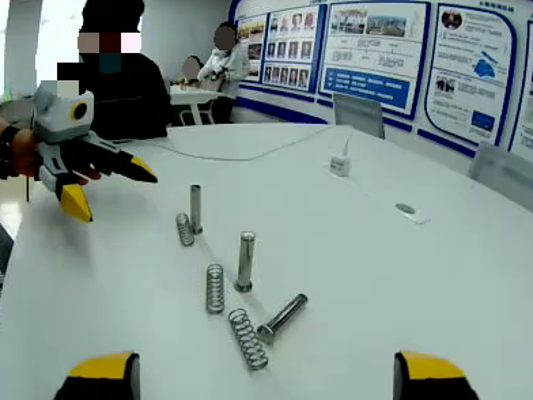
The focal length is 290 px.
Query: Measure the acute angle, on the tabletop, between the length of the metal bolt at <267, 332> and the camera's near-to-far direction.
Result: 42°.
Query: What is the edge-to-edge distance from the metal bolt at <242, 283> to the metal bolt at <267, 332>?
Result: 0.041 m.
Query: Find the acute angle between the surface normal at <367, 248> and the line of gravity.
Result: 0°.
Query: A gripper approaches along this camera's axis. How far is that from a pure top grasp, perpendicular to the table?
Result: 65°.
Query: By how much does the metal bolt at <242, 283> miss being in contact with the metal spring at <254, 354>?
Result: 0.025 m.
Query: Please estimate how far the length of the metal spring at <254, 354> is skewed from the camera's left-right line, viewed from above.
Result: 66°.
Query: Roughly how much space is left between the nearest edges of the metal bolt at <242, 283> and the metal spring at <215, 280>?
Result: 0.010 m.
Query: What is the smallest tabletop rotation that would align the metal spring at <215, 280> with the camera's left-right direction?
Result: 83°.
